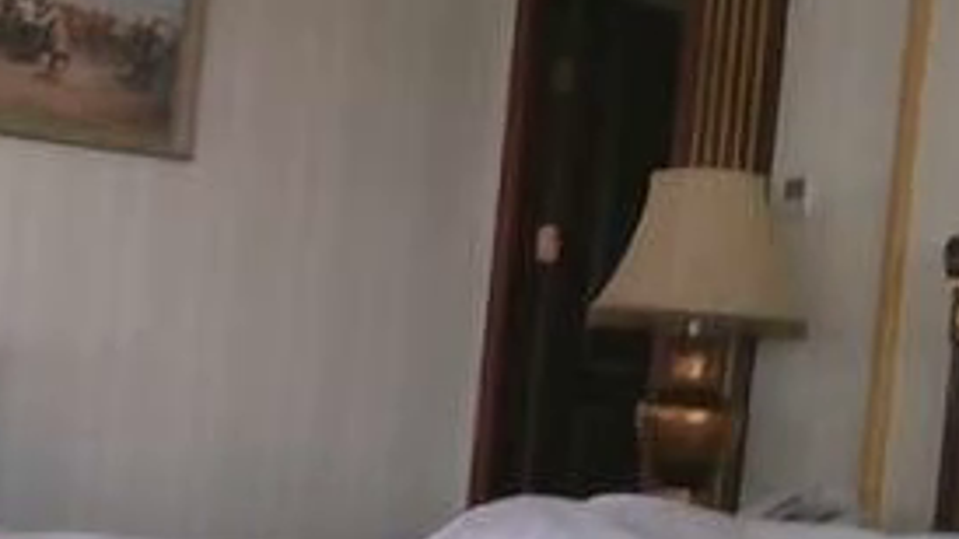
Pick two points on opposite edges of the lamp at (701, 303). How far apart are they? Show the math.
Physical span ≈ 58.7 cm
Endpoints: (637, 441), (762, 176)
Apparent span = √((762 − 637)² + (441 − 176)²) = 293 px
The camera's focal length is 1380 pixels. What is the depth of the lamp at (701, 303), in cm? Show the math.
Depth = focal length × physical span / apparent span = 1380 × 58.7 / 293 = 276.5 cm
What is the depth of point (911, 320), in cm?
259.1
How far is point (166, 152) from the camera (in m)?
3.71
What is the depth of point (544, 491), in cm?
398.8
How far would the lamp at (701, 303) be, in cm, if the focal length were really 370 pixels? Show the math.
Depth = focal length × physical span / apparent span = 370 × 58.7 / 293 = 74.1 cm
